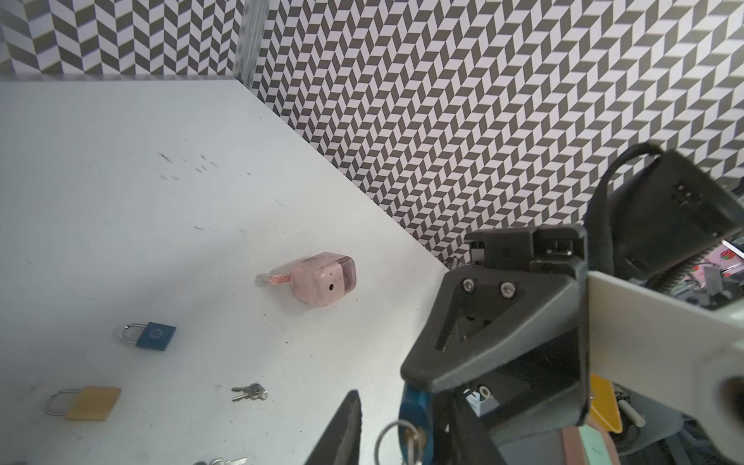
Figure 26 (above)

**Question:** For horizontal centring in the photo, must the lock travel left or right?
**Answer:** Right.

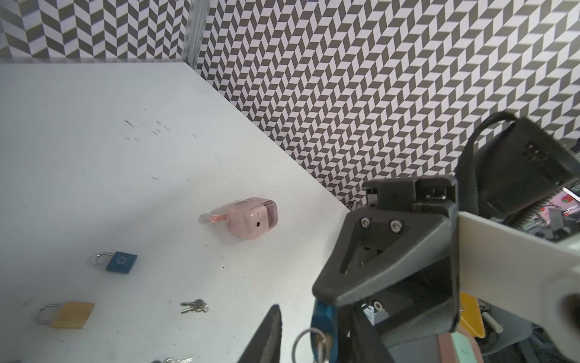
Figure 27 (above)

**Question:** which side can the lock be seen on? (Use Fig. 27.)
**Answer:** Left.

